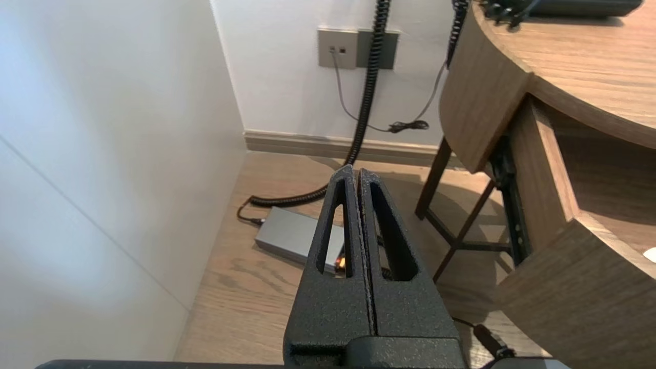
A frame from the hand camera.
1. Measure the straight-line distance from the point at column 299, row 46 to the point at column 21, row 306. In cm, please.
Roughly 64.3 centimeters.
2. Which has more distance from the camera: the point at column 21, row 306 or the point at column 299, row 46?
The point at column 299, row 46.
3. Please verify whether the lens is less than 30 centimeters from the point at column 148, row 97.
Nope.
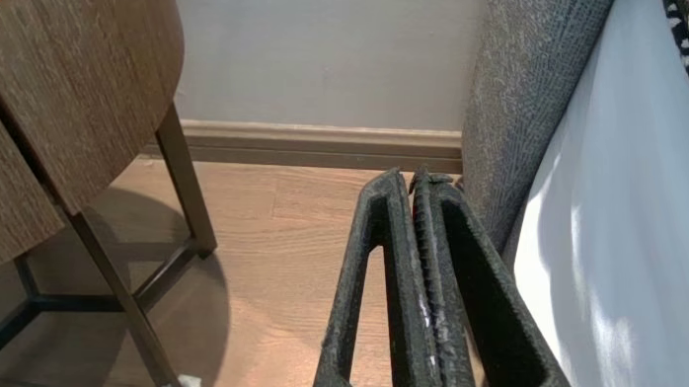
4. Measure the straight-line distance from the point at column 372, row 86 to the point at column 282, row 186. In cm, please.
Roughly 21.9 centimeters.
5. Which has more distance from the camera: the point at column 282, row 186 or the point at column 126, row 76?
The point at column 282, row 186.
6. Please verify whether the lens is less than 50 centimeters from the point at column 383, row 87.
Nope.
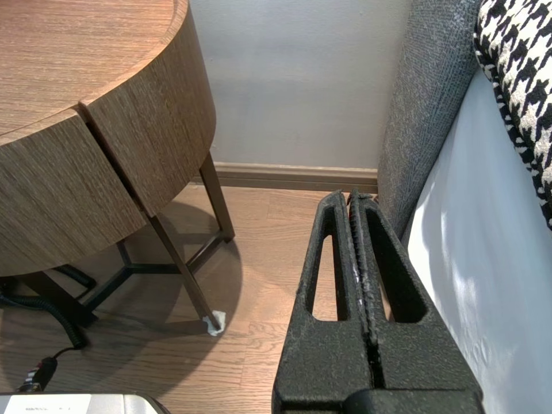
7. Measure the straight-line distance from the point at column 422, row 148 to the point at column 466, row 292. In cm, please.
Roughly 18.9 centimeters.
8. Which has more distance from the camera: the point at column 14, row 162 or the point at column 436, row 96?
The point at column 436, row 96.
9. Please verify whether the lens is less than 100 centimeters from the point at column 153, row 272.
Yep.
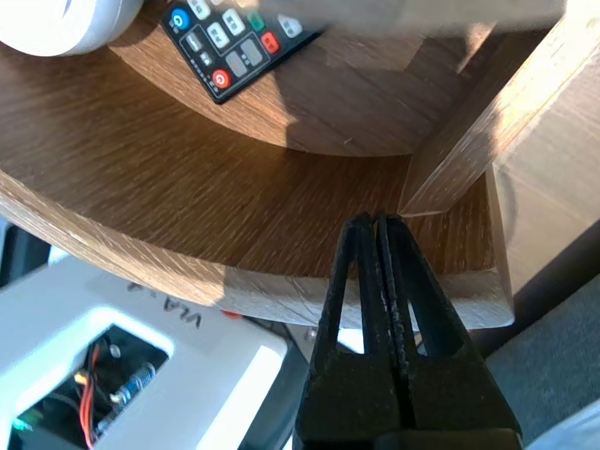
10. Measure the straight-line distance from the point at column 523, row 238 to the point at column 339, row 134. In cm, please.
Roughly 62.3 centimeters.
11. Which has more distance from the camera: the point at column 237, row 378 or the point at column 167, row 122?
The point at column 237, row 378.
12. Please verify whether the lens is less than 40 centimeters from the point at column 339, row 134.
Yep.
